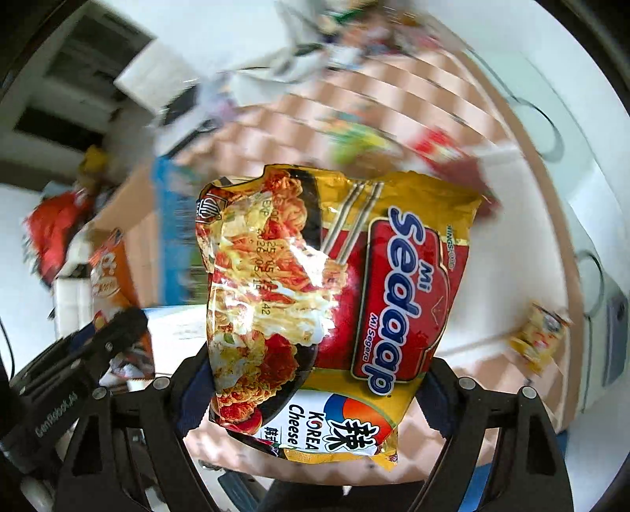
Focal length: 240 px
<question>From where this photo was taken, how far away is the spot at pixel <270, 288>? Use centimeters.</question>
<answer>About 7.7 centimeters from the camera.</answer>
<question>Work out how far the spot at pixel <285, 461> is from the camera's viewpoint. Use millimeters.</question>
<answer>Roughly 266 millimeters from the viewpoint.</answer>
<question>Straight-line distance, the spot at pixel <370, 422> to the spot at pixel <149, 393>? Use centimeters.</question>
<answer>approx 8.1 centimeters</answer>
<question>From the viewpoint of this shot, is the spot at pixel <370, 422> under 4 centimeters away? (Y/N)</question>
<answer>N</answer>
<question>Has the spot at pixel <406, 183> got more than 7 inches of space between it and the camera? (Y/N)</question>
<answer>N</answer>
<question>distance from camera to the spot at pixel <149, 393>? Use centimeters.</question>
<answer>The camera is 6.1 centimeters from the spot at pixel <149, 393>.</answer>
